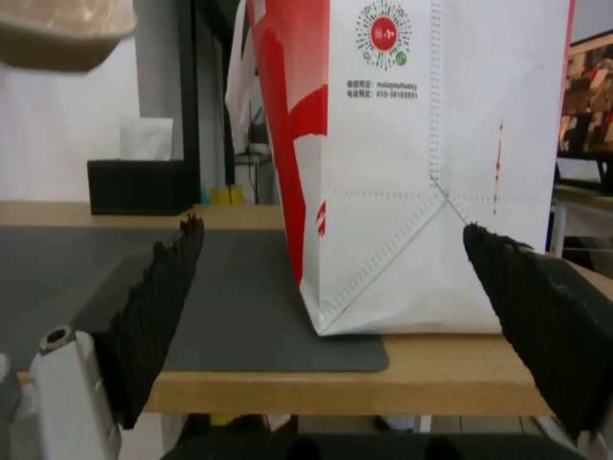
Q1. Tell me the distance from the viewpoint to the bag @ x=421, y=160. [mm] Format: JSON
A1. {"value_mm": 253}

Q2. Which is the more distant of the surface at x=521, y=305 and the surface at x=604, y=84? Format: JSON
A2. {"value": "surface at x=604, y=84"}

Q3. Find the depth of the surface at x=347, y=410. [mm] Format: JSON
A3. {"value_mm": 243}

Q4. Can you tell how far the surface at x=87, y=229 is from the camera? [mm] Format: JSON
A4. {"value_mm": 579}

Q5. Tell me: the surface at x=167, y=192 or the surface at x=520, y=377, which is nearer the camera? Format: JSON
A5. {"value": "surface at x=520, y=377"}

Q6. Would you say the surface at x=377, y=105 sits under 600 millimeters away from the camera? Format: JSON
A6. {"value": true}

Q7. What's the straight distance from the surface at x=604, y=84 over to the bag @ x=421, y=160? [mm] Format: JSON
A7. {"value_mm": 1272}

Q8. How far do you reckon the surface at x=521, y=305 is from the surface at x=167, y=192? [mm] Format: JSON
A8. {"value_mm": 734}

